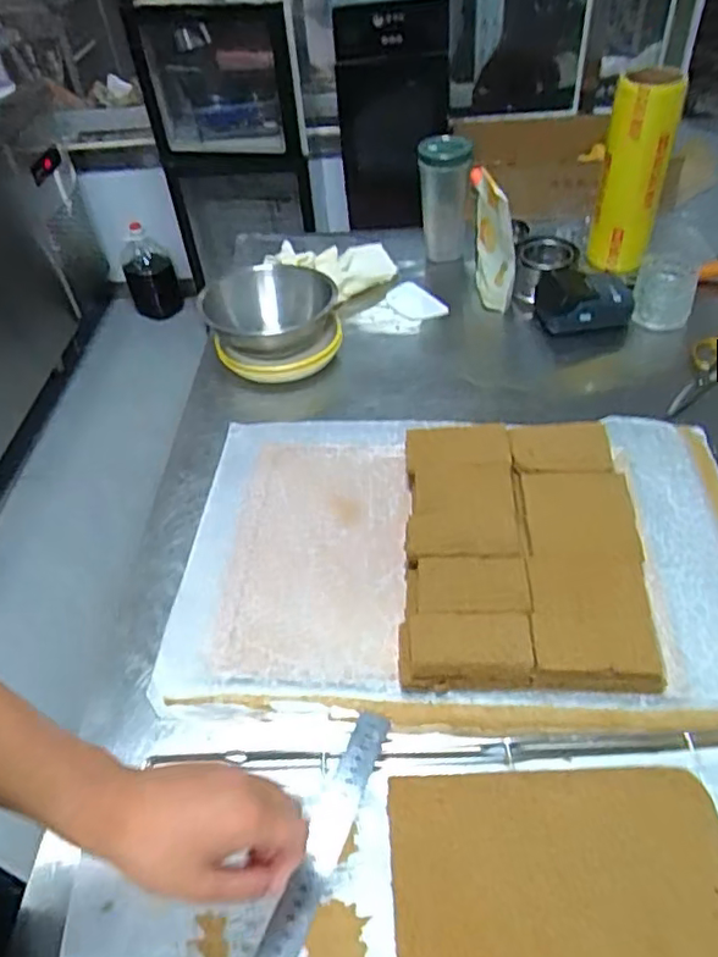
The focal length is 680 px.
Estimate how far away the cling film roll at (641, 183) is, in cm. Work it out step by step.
Endpoints: (655, 68), (614, 274)
Actual span ≈ 30.7 cm
Span in pixels = sqrt((655 - 614)^2 + (274 - 68)^2) = 210 px
Distance = focal length * actual span / span in pixels = 680 * 30.7 / 210 = 99.4 cm
